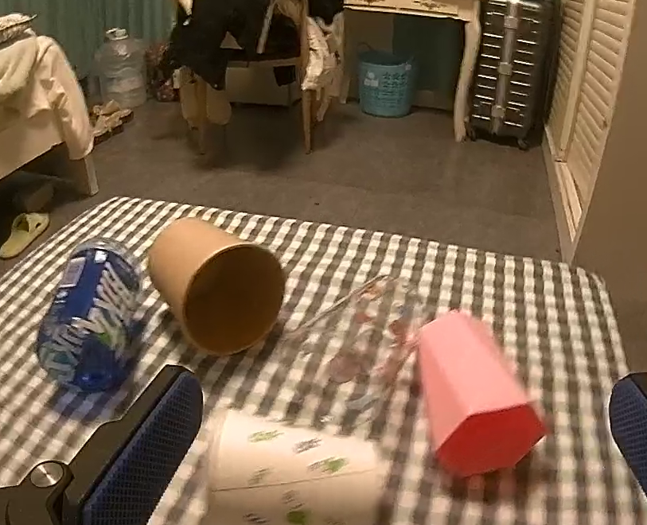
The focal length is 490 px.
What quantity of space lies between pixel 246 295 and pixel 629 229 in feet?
3.51

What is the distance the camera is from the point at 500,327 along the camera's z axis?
381mm

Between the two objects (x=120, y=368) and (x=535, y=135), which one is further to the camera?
(x=535, y=135)

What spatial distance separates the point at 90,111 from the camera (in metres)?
2.39

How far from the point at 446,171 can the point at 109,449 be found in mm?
1983

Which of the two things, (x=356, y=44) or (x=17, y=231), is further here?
(x=356, y=44)

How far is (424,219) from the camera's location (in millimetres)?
1620

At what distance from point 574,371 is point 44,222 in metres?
1.69

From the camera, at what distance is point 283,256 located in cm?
47.4

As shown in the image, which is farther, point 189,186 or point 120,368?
point 189,186

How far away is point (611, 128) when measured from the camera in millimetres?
952

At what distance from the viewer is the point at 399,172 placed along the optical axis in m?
1.93

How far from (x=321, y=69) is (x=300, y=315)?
63.90 inches

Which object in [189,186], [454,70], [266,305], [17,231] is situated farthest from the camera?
[454,70]

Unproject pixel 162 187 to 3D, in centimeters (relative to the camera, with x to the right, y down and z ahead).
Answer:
(-62.2, -27.6, 179.9)

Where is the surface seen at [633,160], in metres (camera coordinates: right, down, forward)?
(0.720, -0.236, 0.968)

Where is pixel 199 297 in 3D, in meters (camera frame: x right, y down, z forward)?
(-0.102, 0.029, 0.393)

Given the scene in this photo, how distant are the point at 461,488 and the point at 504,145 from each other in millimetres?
2197

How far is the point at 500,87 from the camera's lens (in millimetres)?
2031

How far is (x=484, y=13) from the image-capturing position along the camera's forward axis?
189.0 centimetres

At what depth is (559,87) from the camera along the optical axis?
75.29 inches

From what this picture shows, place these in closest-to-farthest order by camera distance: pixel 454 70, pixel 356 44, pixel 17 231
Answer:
pixel 17 231 < pixel 454 70 < pixel 356 44

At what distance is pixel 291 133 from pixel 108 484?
2285 mm
